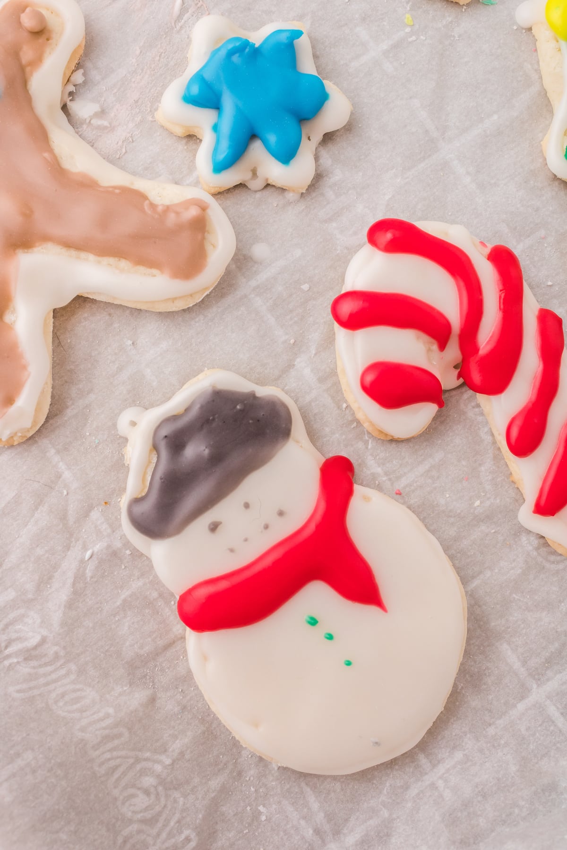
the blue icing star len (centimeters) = 4
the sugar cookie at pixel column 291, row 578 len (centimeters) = 9
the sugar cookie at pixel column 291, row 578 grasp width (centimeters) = 5
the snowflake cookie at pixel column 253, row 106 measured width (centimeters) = 4
